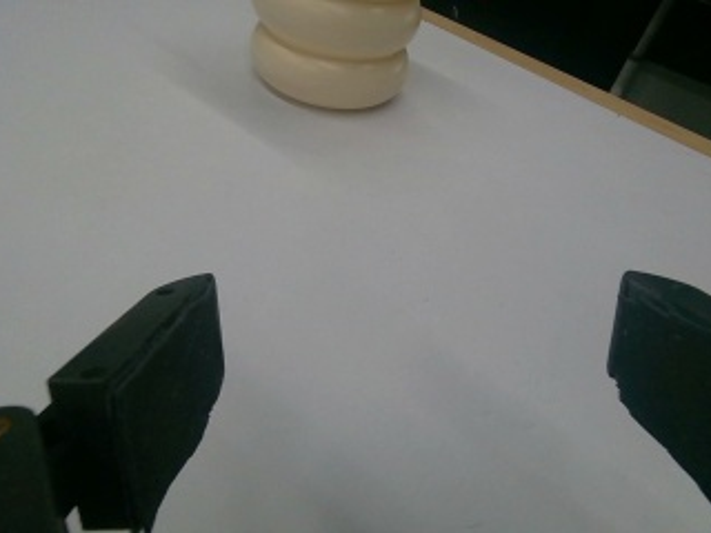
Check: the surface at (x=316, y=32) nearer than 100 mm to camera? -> no
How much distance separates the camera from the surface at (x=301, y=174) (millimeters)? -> 250 mm
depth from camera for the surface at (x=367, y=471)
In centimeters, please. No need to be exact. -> 15 cm
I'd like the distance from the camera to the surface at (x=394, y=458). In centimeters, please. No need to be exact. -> 15 cm
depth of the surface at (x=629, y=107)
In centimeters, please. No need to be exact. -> 46 cm
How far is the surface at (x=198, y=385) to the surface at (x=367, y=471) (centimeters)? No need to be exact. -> 8 cm
